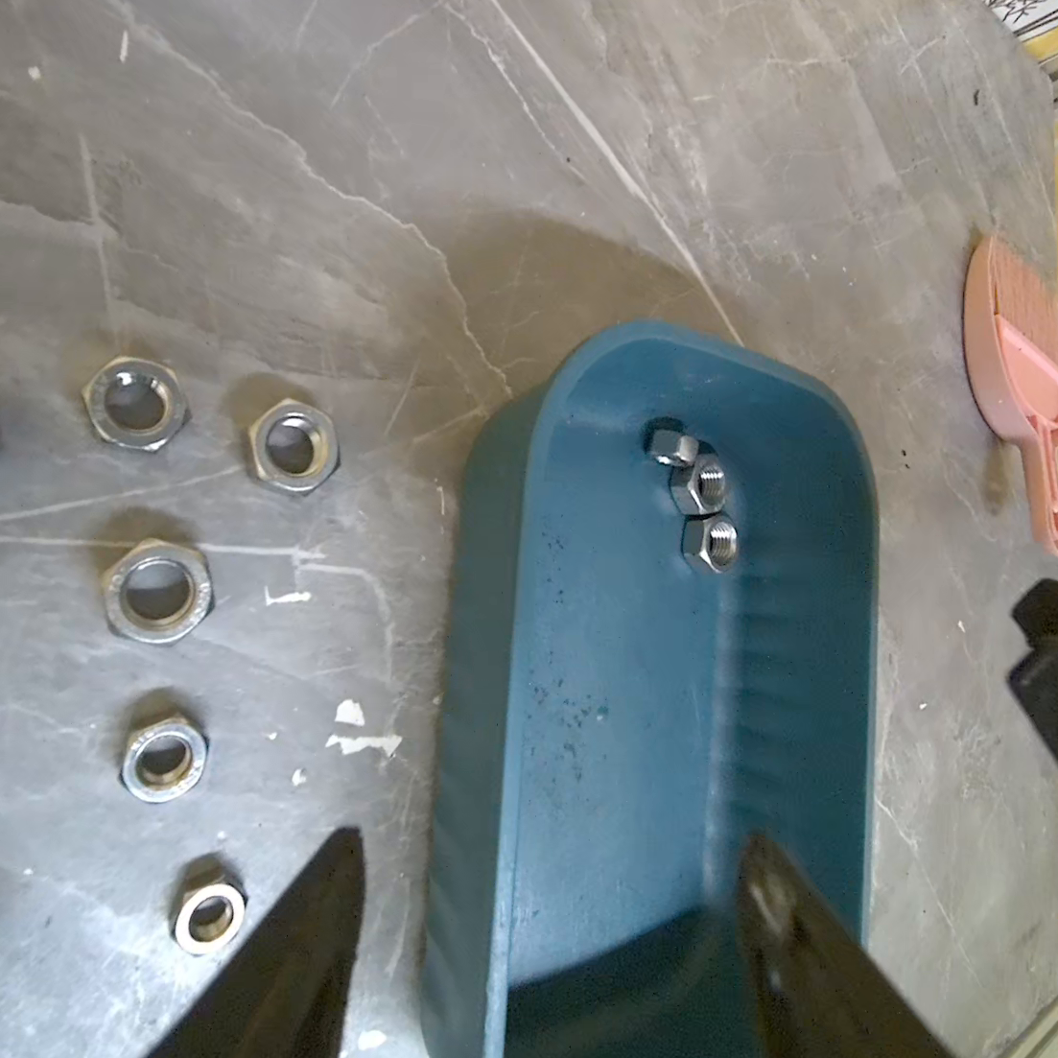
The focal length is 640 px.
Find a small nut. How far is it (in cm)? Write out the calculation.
Location: (295, 434)
Opposite edges: (261, 480), (326, 415)
Size in the image = √((326 - 261)² + (480 - 415)²) = 92 px
Actual size ≈ 2.5 cm
Distance from the camera = focal length · actual size / size in the image = 640 · 2.5 / 92 = 17.4 cm
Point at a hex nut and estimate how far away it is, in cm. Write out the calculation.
Location: (135, 389)
Opposite edges: (125, 447), (147, 360)
Size in the image = √((147 - 125)² + (447 - 360)²) = 90 px
Actual size ≈ 2.2 cm
Distance from the camera = focal length · actual size / size in the image = 640 · 2.2 / 90 = 15.6 cm
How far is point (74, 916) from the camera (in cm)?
16.0
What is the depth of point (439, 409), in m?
0.219
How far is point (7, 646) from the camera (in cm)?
15.4
